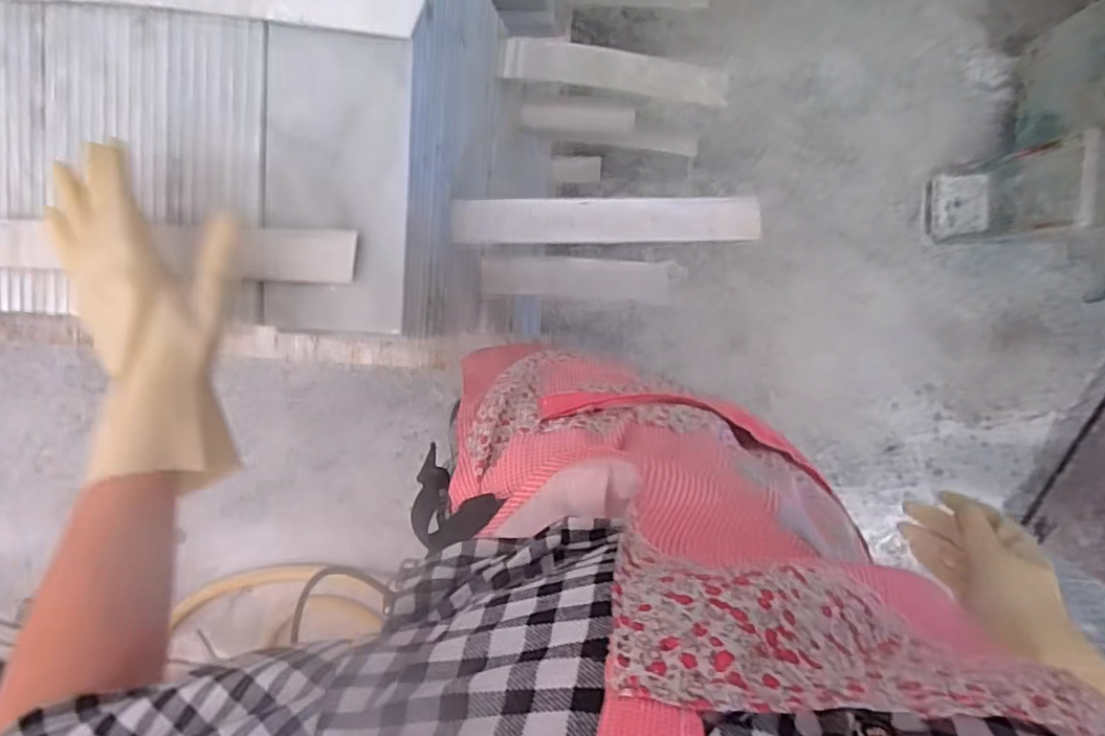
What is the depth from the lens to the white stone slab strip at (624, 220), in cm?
52.5
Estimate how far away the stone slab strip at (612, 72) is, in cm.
61.7
